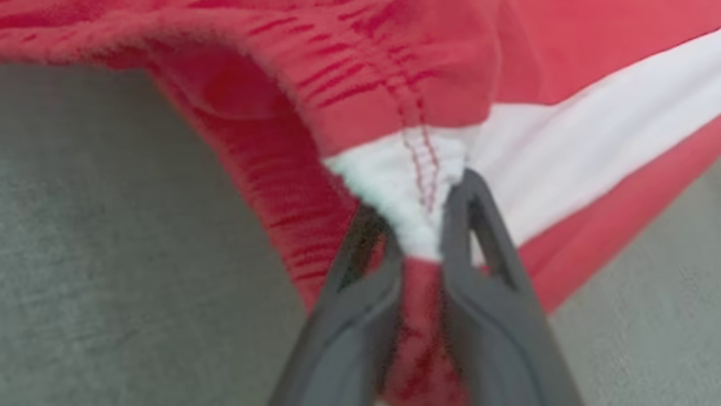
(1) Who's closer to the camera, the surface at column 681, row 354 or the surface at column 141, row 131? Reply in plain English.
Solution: Between the surface at column 681, row 354 and the surface at column 141, row 131, the one that comes first in depth is the surface at column 141, row 131.
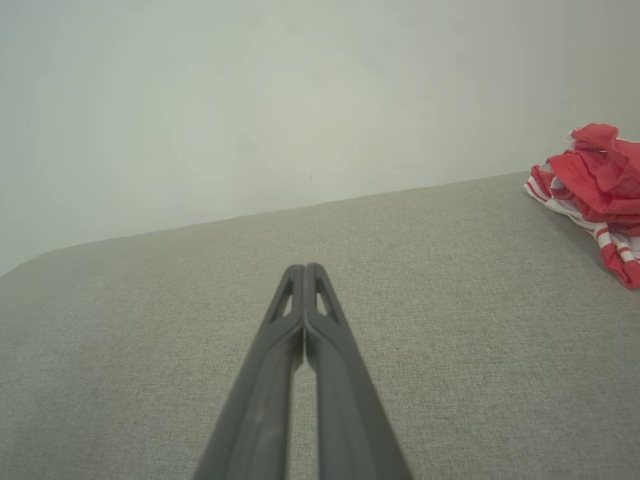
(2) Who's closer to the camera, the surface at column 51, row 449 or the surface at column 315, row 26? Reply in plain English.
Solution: Between the surface at column 51, row 449 and the surface at column 315, row 26, the one that comes first in depth is the surface at column 51, row 449.
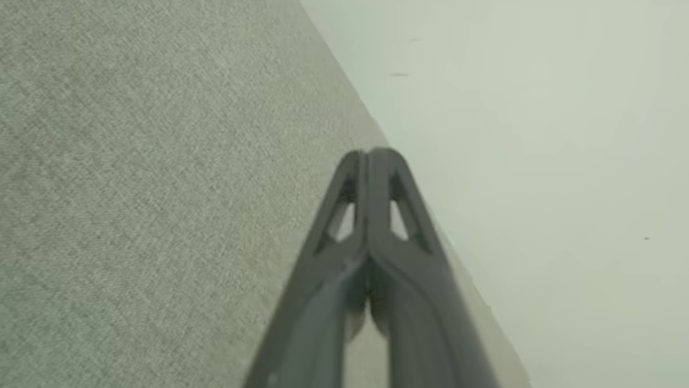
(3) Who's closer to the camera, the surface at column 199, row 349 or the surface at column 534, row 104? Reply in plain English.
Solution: Between the surface at column 199, row 349 and the surface at column 534, row 104, the one that comes first in depth is the surface at column 199, row 349.
